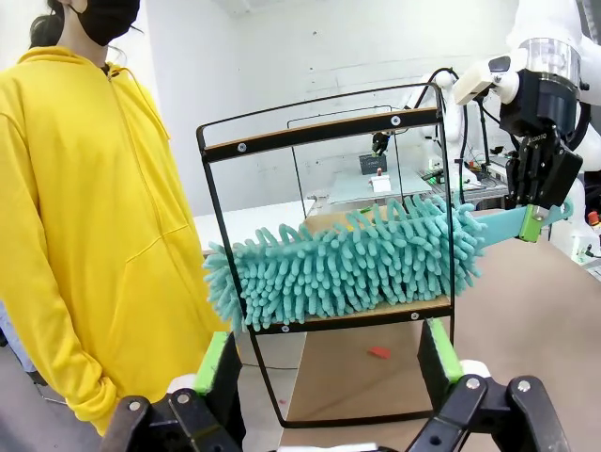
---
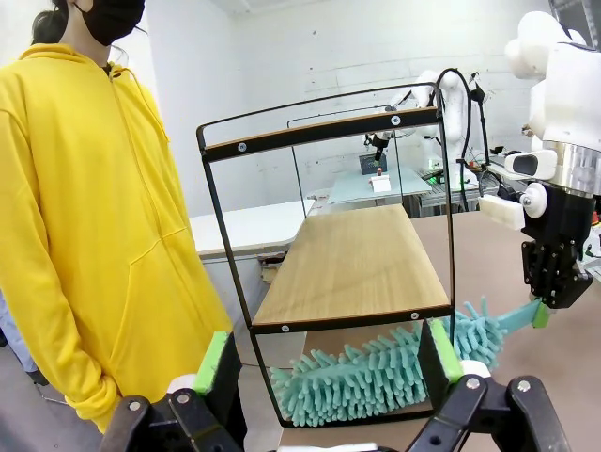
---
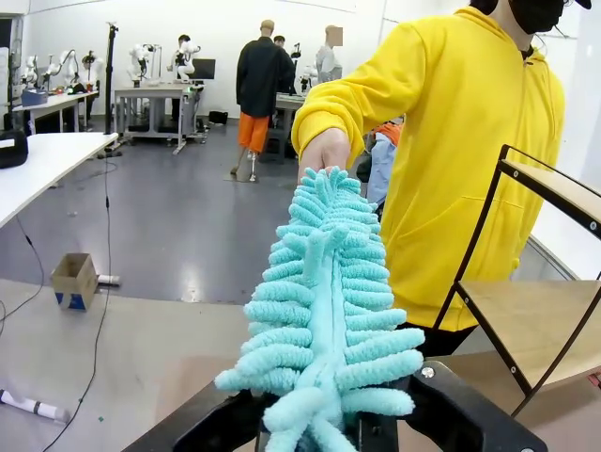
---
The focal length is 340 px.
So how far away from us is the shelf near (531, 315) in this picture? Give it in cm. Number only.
38.8
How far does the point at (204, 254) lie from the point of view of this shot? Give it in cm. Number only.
218.7
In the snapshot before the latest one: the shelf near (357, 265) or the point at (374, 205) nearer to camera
shelf near (357, 265)
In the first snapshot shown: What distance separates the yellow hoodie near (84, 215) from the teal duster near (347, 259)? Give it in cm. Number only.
37.8
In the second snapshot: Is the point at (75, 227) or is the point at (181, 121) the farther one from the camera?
point at (181, 121)
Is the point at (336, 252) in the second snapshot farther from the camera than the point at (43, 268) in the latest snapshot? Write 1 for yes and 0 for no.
0
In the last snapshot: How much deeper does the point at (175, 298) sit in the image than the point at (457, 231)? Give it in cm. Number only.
111.1
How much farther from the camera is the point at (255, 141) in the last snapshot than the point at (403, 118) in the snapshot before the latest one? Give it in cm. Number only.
300.2
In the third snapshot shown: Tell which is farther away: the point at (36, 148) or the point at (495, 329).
point at (36, 148)
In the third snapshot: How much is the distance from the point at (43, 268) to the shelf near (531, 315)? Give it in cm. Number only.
240.8
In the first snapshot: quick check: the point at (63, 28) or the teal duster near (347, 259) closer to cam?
teal duster near (347, 259)
